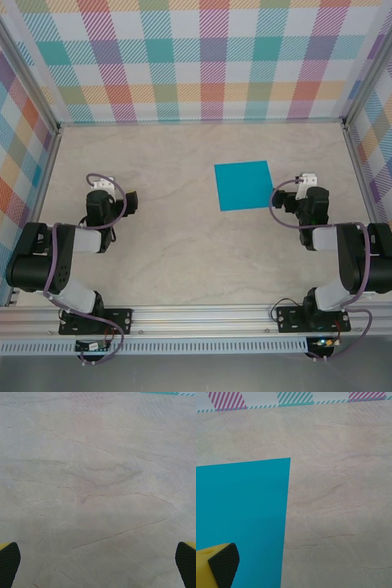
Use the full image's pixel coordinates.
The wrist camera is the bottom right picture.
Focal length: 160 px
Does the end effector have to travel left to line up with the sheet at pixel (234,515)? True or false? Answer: True
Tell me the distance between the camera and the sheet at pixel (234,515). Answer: Around 7.7 inches.
